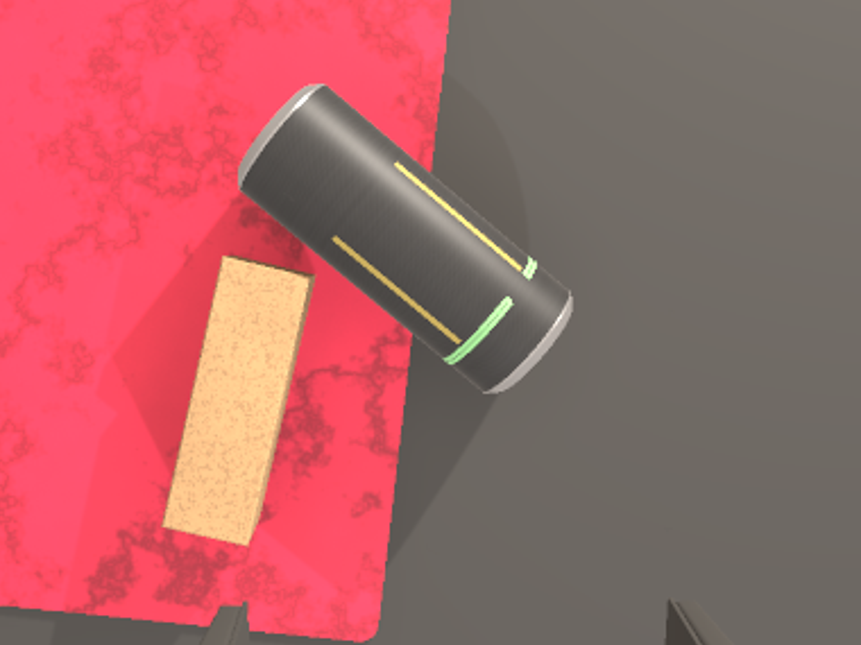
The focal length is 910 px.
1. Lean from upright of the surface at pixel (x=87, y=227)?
90 deg
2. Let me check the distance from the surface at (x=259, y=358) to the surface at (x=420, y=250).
0.07 meters
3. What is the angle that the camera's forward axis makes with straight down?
6 deg
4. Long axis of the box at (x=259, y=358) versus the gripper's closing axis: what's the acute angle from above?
76 deg
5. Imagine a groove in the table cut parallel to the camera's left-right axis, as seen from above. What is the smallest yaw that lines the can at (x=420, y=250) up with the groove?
40 deg
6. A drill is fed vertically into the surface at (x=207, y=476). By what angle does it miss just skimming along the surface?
90 deg
